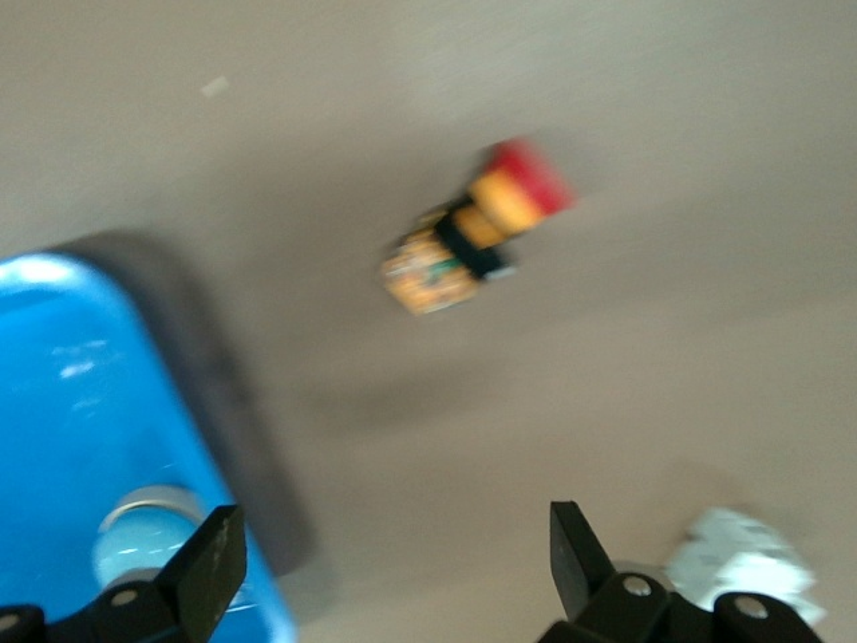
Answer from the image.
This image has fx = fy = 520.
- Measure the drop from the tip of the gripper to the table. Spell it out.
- eleven centimetres
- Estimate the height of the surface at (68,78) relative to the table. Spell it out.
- zero centimetres
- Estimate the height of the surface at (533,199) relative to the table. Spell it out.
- three centimetres
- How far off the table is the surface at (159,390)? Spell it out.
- three centimetres
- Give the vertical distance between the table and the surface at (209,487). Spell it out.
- three centimetres
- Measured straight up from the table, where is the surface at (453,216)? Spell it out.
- two centimetres
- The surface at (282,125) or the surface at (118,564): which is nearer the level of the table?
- the surface at (282,125)
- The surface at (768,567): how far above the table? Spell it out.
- three centimetres
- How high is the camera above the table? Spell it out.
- twenty-four centimetres
